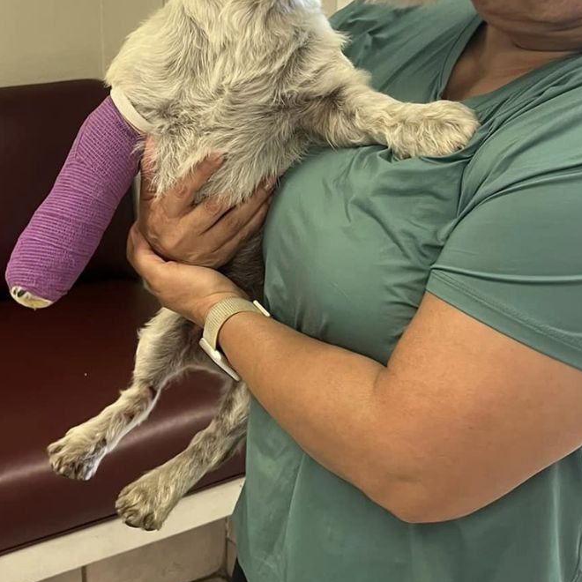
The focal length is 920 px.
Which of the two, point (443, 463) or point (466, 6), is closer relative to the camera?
point (443, 463)

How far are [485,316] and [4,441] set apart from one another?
56.7 inches

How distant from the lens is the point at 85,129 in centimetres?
121

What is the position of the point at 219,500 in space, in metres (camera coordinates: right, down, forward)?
(-0.17, 0.49, 2.22)

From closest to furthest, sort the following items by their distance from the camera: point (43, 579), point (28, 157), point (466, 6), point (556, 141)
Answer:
point (556, 141) < point (466, 6) < point (43, 579) < point (28, 157)

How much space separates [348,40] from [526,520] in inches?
28.2

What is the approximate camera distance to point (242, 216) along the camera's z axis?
118 cm

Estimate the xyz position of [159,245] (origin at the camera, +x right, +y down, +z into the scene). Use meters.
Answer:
(-0.18, -0.06, 1.26)

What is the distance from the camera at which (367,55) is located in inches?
51.4

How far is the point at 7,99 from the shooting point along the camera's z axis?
269 cm

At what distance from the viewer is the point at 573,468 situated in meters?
0.94

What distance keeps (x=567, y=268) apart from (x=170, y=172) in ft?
2.01

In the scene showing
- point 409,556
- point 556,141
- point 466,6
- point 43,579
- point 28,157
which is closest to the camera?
point 556,141

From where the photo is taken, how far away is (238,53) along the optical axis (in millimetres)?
1183

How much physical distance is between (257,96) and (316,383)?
0.45 metres

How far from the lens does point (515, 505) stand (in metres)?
0.94

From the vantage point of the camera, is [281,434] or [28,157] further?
[28,157]

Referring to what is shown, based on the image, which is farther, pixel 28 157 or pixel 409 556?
pixel 28 157

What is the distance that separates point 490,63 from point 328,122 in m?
0.22

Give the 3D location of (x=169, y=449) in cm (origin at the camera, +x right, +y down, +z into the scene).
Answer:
(-27, 35, 207)

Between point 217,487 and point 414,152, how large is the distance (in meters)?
1.39

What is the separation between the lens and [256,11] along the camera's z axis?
3.90 ft

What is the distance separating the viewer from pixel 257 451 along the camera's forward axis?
1.15 metres
